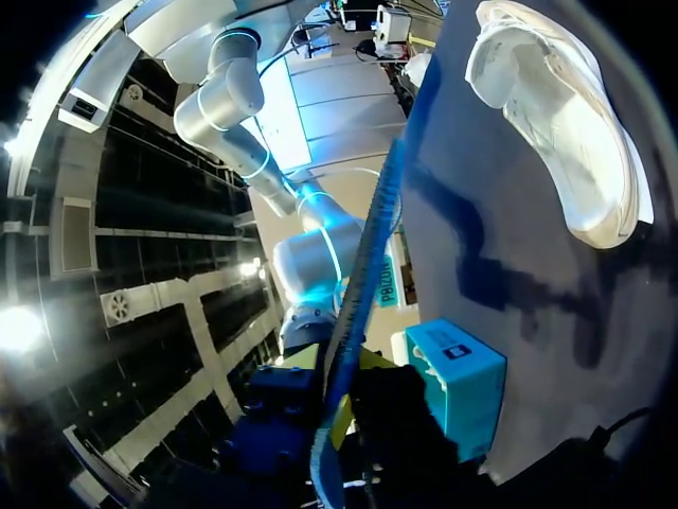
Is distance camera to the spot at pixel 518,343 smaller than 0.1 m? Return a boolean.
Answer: False
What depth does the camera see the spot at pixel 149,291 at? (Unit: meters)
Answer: I'd estimate 3.508 m.
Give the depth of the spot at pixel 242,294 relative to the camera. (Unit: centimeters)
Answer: The depth is 647.5 cm.
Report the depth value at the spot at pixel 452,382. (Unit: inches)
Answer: Maybe 12.6 in.
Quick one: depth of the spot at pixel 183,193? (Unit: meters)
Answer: Close to 4.709 m.
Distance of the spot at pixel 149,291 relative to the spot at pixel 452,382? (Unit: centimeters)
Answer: Straight line: 529.1 cm.
